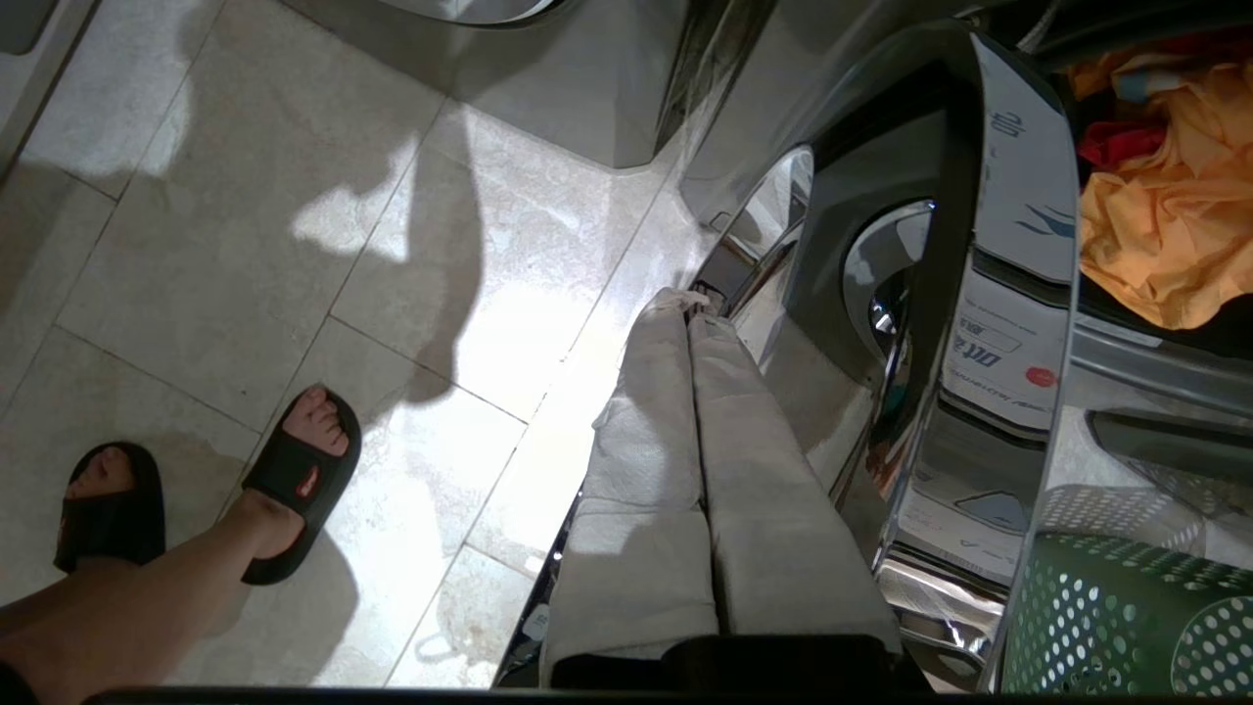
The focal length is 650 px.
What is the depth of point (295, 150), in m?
1.12
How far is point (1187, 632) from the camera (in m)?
0.74
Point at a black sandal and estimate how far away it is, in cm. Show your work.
Pixel: (301, 488)
Opposite edges: (254, 467), (330, 511)
Apparent span = √((330 − 254)² + (511 − 467)²) = 88 px
Physical span ≈ 13.6 cm
Distance from the camera = focal length × physical span ÷ apparent span = 650 × 13.6 ÷ 88 = 100.5 cm
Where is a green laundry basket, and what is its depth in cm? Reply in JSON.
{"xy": [1133, 610], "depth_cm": 80.1}
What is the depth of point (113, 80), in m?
1.16
